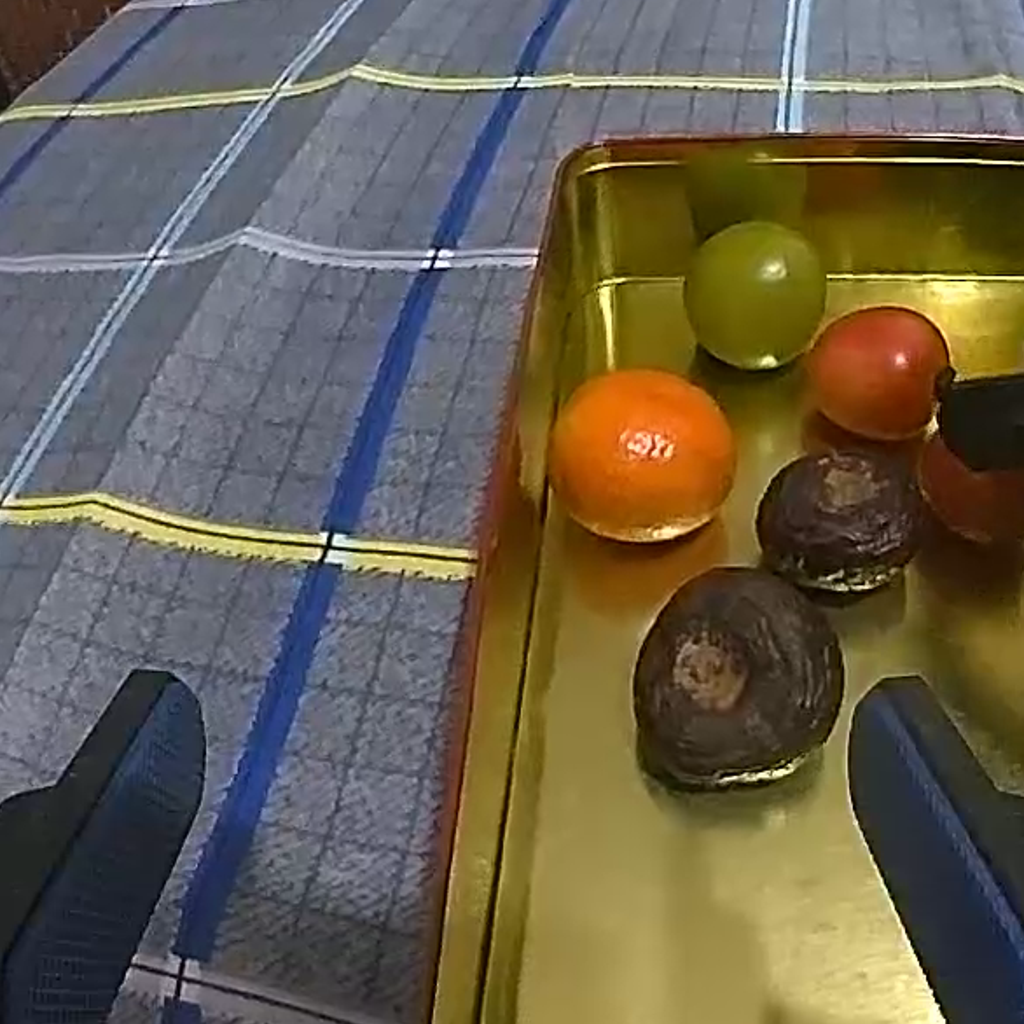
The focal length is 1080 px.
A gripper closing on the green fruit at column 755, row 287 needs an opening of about 3.4 centimeters.
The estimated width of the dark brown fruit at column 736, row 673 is 3.8 centimeters.
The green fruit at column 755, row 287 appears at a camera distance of 25.4 centimeters.
